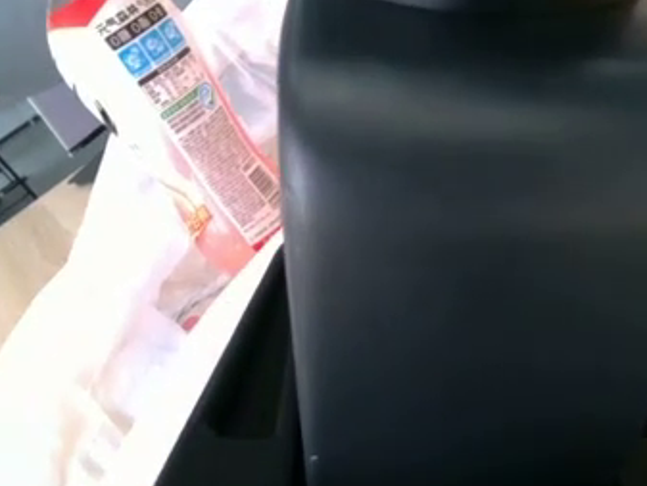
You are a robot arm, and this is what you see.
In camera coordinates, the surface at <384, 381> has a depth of 6.1 centimetres.
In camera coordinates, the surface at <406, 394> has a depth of 6.2 centimetres.
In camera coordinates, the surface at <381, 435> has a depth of 6.6 centimetres.
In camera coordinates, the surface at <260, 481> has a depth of 7.5 centimetres.
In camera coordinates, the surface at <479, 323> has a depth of 5.6 centimetres.
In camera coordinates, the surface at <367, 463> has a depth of 6.9 centimetres.
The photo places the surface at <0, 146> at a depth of 475.3 centimetres.
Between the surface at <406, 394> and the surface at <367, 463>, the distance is 1.2 centimetres.
